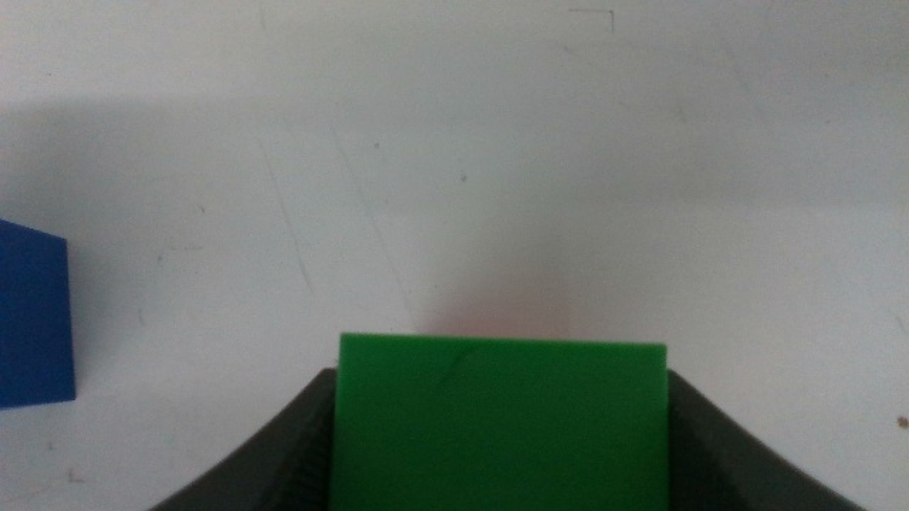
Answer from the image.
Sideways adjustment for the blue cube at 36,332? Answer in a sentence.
The left-right offset of the blue cube at 36,332 with respect to the end effector is 12.0 centimeters to the left.
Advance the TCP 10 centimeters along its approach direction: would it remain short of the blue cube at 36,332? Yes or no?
No
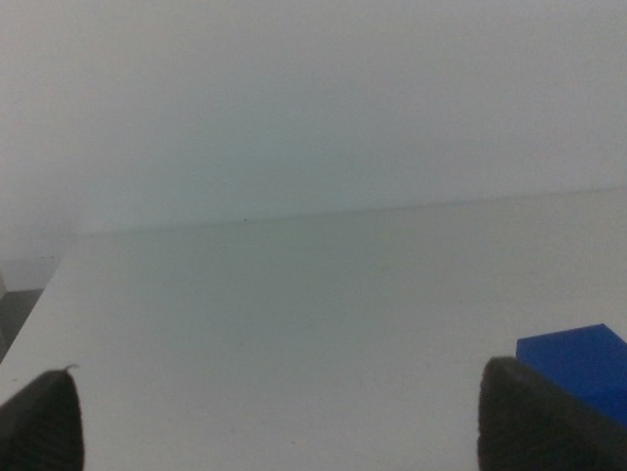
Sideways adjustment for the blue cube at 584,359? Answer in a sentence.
The left-right offset of the blue cube at 584,359 with respect to the end effector is 16.2 centimeters to the right.
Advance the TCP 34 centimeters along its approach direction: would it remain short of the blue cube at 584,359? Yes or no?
No
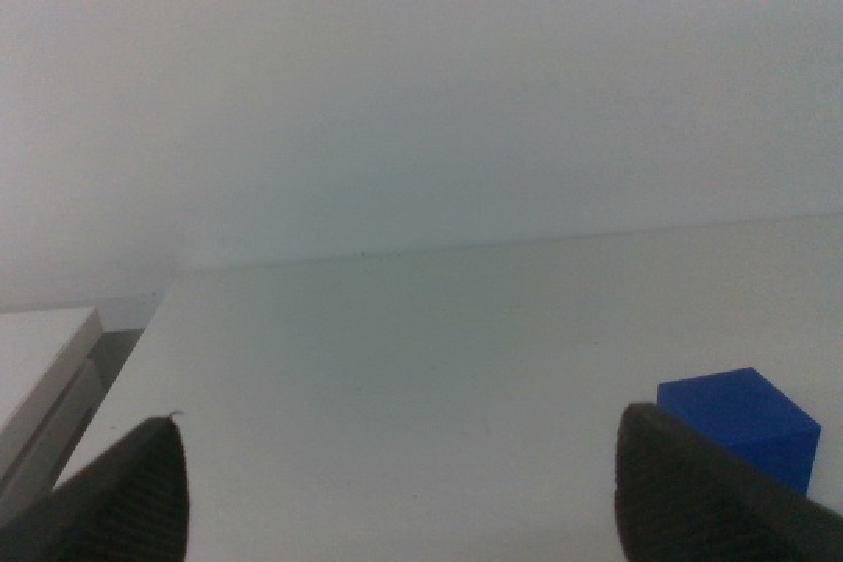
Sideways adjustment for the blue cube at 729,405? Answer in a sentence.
The left-right offset of the blue cube at 729,405 with respect to the end effector is 16.2 centimeters to the right.
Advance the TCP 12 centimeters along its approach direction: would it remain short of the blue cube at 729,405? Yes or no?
Yes
